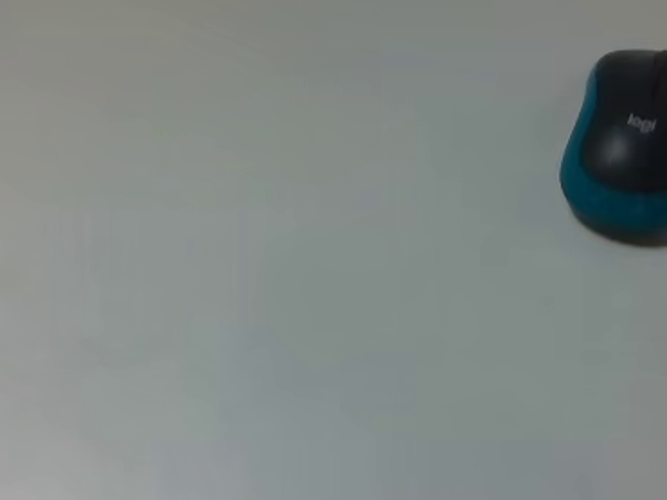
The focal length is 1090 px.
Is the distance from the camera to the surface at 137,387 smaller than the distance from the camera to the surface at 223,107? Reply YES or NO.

YES

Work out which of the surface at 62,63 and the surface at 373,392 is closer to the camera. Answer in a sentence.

Between the surface at 62,63 and the surface at 373,392, the lens is nearest to the surface at 373,392.

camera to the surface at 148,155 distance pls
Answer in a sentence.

In this image, the depth of the surface at 148,155 is roughly 49.5 cm.

